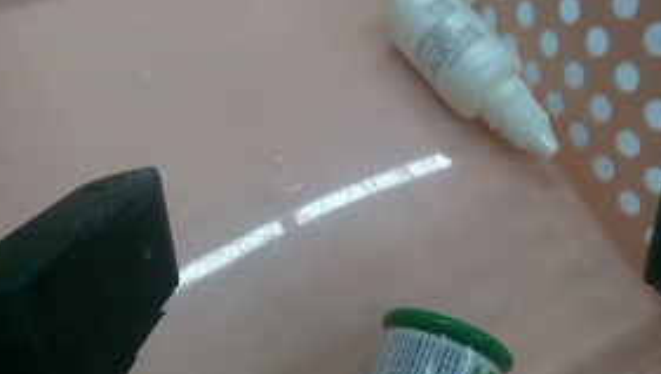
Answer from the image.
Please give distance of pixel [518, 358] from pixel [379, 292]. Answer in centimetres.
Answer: Approximately 5.1 cm.
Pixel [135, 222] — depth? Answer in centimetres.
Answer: Approximately 8.1 cm.
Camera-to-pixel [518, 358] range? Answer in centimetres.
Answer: Approximately 16.1 cm.
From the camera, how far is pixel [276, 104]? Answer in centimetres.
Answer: Approximately 20.6 cm.
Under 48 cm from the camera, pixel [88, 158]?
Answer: Yep.
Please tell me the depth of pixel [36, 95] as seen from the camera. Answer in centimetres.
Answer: Approximately 20.6 cm.
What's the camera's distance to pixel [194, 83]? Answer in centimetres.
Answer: Approximately 21.0 cm.
